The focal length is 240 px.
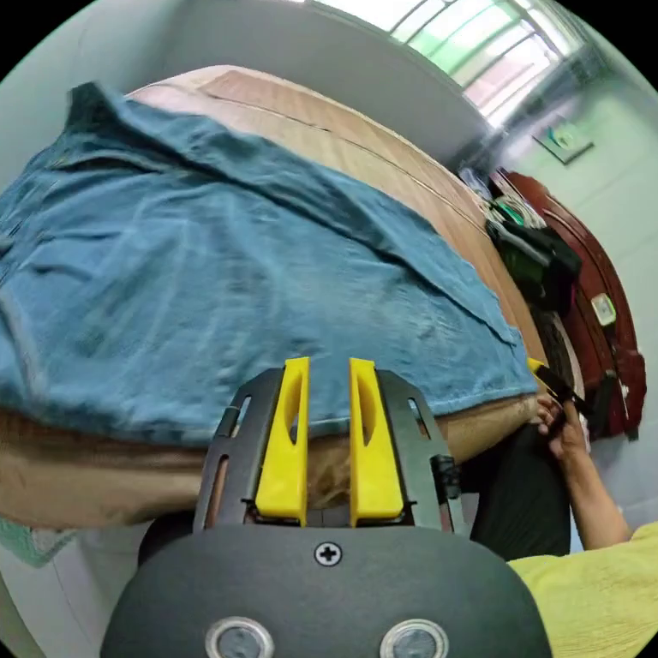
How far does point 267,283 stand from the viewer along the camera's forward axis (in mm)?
227

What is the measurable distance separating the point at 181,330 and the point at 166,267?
0.208 feet

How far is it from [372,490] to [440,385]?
0.862ft

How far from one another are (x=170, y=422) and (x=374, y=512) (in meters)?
0.141

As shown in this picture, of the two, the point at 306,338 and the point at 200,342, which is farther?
the point at 306,338

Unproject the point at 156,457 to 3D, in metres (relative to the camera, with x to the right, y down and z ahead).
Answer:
(-0.119, 0.082, 0.124)

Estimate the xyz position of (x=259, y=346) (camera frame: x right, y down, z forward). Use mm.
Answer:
(-57, 13, 192)

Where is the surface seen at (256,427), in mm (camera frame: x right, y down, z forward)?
(-26, 35, 79)

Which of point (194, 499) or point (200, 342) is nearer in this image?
point (194, 499)

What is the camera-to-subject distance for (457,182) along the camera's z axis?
1.374 meters

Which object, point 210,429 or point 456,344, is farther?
point 456,344

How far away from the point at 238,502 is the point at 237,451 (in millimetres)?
19

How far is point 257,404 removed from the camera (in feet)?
0.291

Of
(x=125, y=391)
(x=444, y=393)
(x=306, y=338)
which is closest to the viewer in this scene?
(x=125, y=391)

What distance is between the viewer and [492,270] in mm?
727

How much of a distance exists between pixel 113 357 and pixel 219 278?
111 mm

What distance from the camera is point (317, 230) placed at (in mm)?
308

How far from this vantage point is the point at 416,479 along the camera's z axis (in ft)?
0.203

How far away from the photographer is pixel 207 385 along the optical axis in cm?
15.8

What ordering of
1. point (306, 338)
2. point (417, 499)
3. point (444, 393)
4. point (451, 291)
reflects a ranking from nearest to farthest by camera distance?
1. point (417, 499)
2. point (306, 338)
3. point (444, 393)
4. point (451, 291)

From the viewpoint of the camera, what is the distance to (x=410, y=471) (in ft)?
0.211

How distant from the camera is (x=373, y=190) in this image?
461 millimetres

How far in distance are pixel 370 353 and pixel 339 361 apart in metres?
0.043
